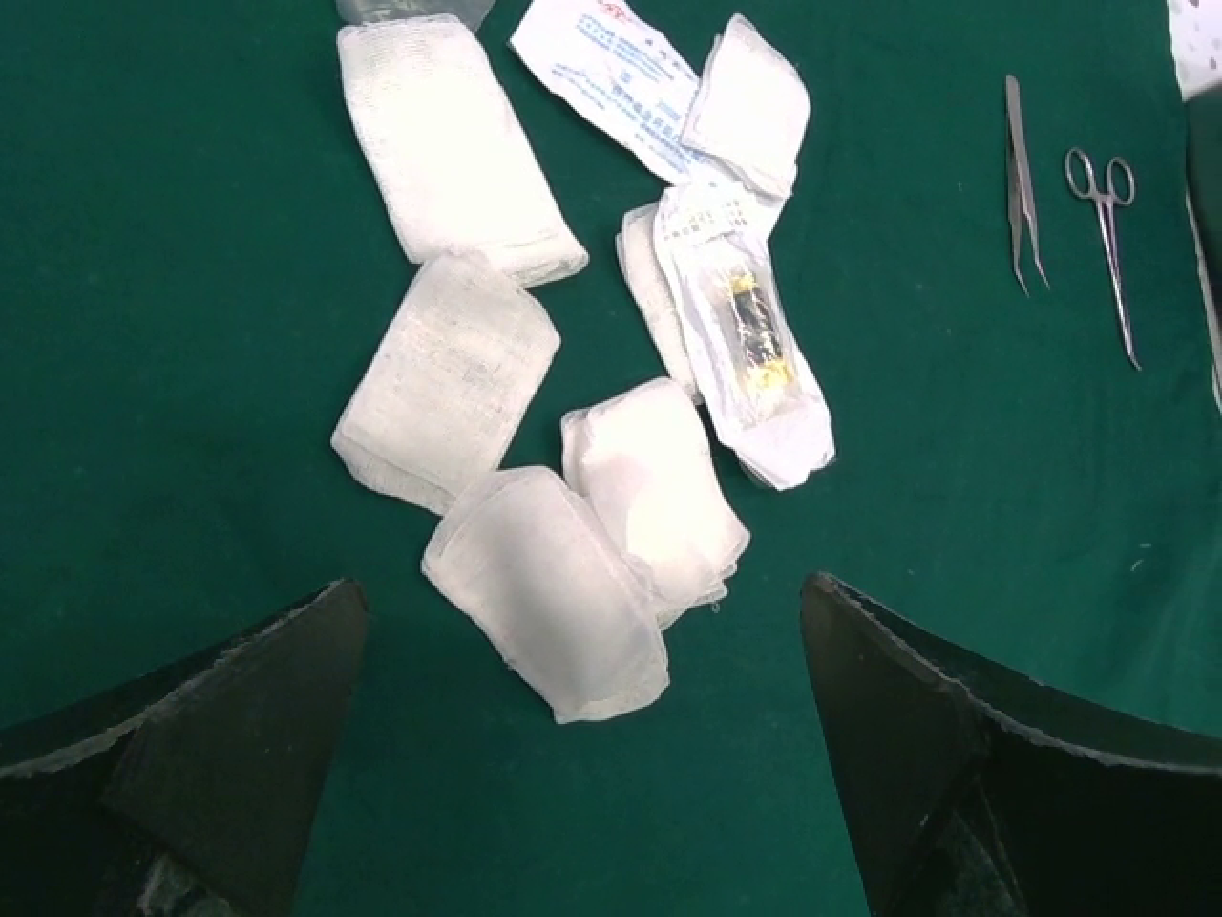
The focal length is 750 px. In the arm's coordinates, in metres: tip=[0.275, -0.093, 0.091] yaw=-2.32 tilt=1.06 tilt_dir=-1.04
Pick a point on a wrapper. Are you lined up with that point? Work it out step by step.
Wrapper: pixel (608, 67)
Where the gripper would land if lowered vertically: (471, 583)
Offset right in the image ~ 0.040 m
Offset up in the image ~ 0.177 m
Image right, in the arm's axes = (cos(yaw), sin(yaw)) = (cos(-2.32), sin(-2.32)) = (-0.681, -0.732)
Image up, in the arm's axes = (-sin(yaw), cos(yaw)) = (0.732, -0.681)
Move = offset right * image right + offset up * image up = 0.040 * (-0.681, -0.732) + 0.177 * (0.732, -0.681) = (0.102, -0.150) m
Target = tip + move = (0.275, -0.093) + (0.102, -0.150) = (0.377, -0.243) m
Length of the move = sqrt(0.102**2 + (-0.150)**2) = 0.181 m
Lined up (within 0.02 m)? 0.181 >= 0.02, so no
